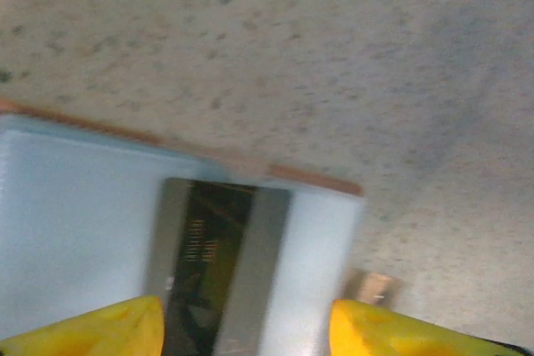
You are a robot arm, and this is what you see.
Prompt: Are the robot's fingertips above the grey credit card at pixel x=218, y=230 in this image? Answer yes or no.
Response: No.

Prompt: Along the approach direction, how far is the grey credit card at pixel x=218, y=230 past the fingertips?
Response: Looks like 3.7 centimetres.

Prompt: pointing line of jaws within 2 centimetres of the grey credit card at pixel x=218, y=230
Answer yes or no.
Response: yes

